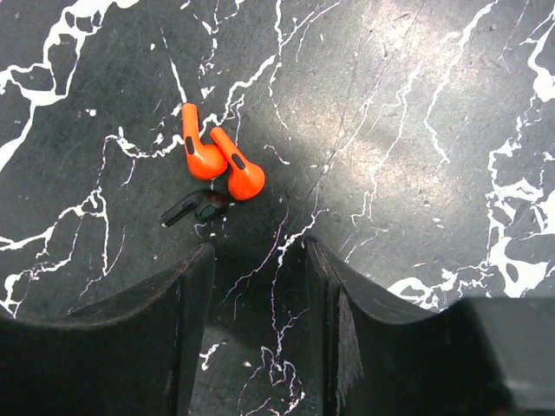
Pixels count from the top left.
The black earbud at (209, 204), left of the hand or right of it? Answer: In this image, the black earbud at (209, 204) sits on the gripper's left.
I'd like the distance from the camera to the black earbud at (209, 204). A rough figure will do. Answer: The black earbud at (209, 204) lies at roughly 15 centimeters from the camera.
